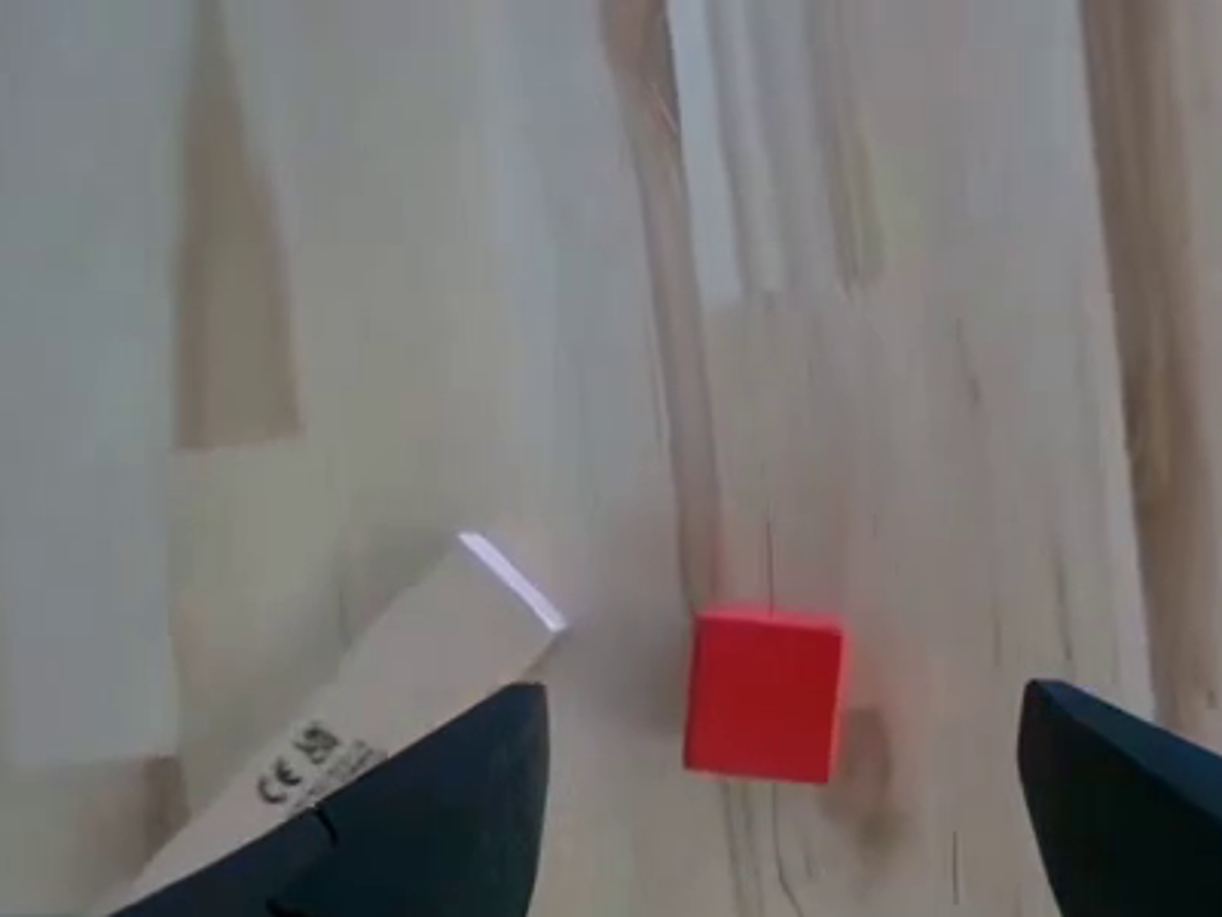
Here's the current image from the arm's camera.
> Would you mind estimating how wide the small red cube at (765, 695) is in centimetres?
3.1 cm
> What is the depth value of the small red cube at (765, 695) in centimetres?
19.2 cm
